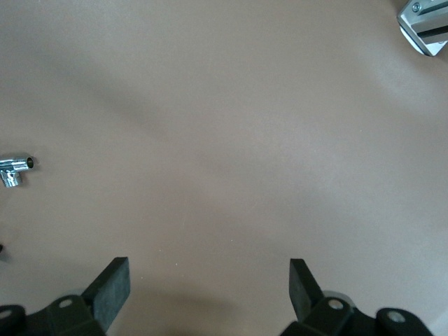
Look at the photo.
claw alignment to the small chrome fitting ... 0.261 m left, 0.048 m up
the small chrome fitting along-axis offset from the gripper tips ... 0.183 m
